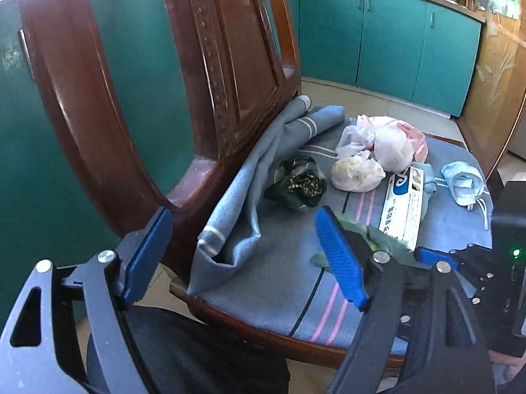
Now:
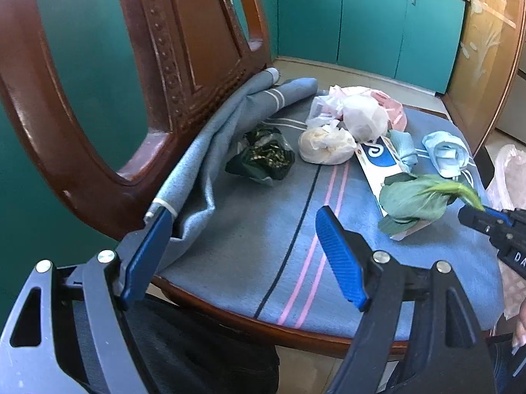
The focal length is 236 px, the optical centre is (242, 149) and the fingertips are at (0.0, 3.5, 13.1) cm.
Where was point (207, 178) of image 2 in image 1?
[252, 207]
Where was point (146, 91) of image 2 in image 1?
[195, 119]
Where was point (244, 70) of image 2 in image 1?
[280, 98]
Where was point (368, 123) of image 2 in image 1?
[396, 156]
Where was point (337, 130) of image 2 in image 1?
[368, 160]
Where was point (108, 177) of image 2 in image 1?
[158, 201]
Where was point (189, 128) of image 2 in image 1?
[233, 156]
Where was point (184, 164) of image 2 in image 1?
[232, 193]
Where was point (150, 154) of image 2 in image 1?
[198, 181]
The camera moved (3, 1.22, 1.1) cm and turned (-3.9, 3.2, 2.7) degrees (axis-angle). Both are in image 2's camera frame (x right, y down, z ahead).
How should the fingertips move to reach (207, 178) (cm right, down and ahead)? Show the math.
In image 1: (252, 207)
Lens distortion: small
Corrected for the turn = (252, 207) rotated by (3.9, -3.2, -2.7) degrees = (241, 190)
Parallax in x = 241 - 207 = 34 px
Pixels from centre = 241 - 242 = -1 px
Depth = (focal length * move right - pixels from centre * move ahead) / parallax = (236 * 3 - (-1) * 1.1) / 34 = (708 - (-1.1)) / 34 = 709.1 / 34 = 20.9 cm
Right of the camera ≈ -3.2 cm
Down from the camera ≈ 2.7 cm
From the fingertips = (right, down, depth) - fingertips = (-3.2, 2.7, 20.9) - (0.0, 3.5, 13.1) = (-3.2, -0.8, 7.8) cm
Would closing now pinch that exact spot? no
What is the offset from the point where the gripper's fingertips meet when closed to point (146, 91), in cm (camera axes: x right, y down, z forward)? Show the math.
In image 1: (195, 119)
Lens distortion: too large to triangulate
Depth ≈ 19.3 cm
Right of the camera ≈ -8.5 cm
Down from the camera ≈ -5.2 cm
From the fingertips = (right, down, depth) - fingertips = (-8.5, -5.2, 19.3) - (0.0, 3.5, 13.1) = (-8.5, -8.7, 6.2) cm
Would closing now pinch that exact spot? no
